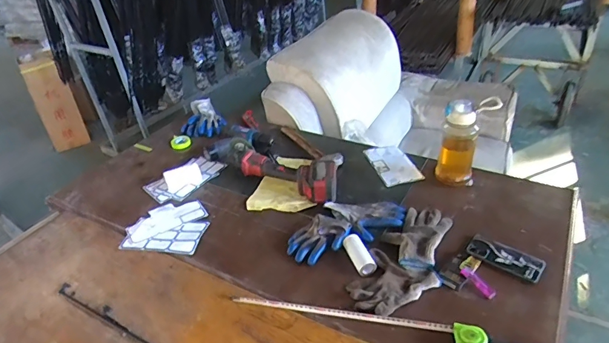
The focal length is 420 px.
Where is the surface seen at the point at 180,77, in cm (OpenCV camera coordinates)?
(-70.8, -53.2, 241.6)

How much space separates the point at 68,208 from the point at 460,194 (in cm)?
111.3

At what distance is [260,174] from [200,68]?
153.0 cm

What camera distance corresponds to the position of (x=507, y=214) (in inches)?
42.35

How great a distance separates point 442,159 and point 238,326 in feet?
2.273

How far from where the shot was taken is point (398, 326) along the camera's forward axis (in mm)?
825

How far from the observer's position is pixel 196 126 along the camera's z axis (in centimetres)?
155.5

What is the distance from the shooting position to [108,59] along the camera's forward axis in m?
2.334

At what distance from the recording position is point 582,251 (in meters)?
1.873

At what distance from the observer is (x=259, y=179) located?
1283 mm

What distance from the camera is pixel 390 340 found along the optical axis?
2.668 ft

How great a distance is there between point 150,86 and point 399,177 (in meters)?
1.661

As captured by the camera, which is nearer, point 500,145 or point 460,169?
point 460,169

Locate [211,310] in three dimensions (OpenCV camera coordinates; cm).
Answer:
(-19.8, 29.6, 90.5)

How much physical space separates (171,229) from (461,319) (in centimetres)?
72.9

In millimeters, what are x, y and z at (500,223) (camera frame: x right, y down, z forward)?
(494, 130, 1070)

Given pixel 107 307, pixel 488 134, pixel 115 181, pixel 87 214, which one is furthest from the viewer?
pixel 488 134

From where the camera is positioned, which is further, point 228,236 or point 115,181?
point 115,181

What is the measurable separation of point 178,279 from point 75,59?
2046 mm

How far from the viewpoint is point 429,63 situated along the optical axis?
7.795 feet

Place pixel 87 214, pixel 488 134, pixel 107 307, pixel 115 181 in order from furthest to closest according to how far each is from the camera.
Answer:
pixel 488 134, pixel 115 181, pixel 87 214, pixel 107 307

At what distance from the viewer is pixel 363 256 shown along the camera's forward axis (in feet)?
3.104

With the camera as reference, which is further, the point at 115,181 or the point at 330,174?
the point at 115,181
